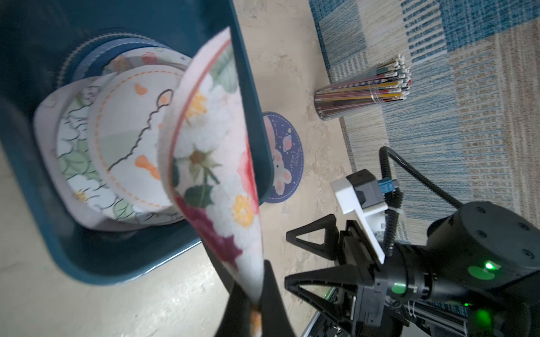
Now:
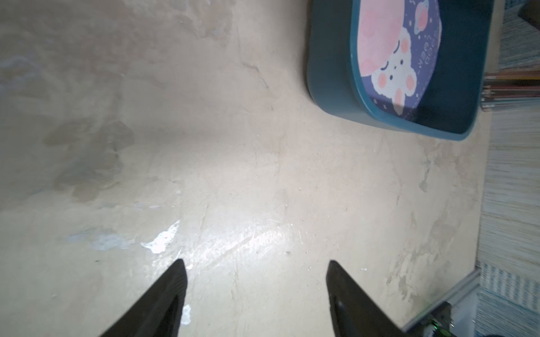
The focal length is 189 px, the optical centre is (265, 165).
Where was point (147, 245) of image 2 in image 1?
out of view
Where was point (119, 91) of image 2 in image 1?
out of view
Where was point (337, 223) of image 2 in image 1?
[197, 310]
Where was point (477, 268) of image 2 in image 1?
hidden
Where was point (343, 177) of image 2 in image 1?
[186, 273]
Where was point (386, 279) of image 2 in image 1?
hidden
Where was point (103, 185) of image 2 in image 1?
out of view
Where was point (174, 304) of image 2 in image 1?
on the gripper
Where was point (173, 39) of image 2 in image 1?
out of view
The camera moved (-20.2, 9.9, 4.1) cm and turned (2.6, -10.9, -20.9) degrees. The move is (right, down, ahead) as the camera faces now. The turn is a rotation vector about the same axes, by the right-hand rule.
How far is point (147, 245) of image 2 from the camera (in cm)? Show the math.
Match in image 1: out of view, so can't triangulate
Depth ≈ 14.8 cm
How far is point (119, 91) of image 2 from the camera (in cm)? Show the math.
Match in image 1: out of view, so can't triangulate
Depth ≈ 13.2 cm
